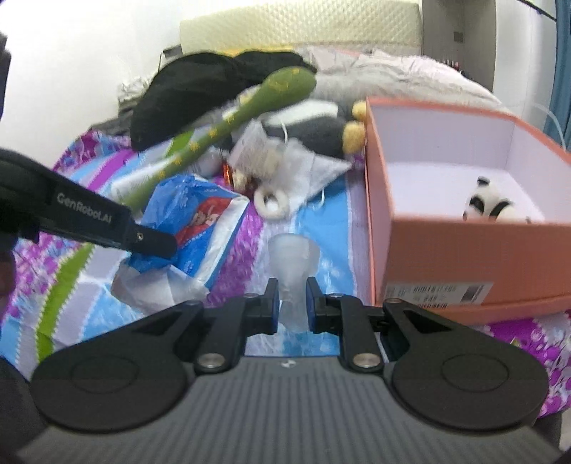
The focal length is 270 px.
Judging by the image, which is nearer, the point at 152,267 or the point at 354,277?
the point at 152,267

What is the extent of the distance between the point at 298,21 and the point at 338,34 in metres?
0.297

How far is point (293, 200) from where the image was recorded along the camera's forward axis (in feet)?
1.232

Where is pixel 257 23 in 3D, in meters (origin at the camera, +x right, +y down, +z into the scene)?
(-0.230, -1.412, 1.504)

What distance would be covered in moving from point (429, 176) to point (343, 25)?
1699 millimetres

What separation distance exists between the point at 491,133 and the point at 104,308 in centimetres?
65.7

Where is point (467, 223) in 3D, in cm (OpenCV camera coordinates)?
(10.6, 0.2, 13.3)

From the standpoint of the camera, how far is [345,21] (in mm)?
1459

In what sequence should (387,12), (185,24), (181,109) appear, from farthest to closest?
(185,24) > (387,12) > (181,109)

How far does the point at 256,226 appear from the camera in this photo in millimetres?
344

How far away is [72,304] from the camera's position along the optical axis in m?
0.247

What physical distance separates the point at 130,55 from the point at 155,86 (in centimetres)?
148.8

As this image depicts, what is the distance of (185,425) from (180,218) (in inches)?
7.02

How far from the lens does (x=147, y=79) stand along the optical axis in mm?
1558

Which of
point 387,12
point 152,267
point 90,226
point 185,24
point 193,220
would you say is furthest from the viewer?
point 185,24

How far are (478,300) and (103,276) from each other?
420 mm

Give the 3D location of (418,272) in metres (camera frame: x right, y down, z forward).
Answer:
(0.088, 0.035, 0.164)

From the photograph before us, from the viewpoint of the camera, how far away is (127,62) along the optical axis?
1.491 metres

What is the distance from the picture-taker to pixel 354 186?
1.293 feet

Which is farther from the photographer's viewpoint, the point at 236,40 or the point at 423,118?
the point at 236,40

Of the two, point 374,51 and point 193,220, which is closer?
point 193,220

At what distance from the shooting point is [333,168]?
37.3 cm

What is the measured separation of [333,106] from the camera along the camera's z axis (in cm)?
44.1
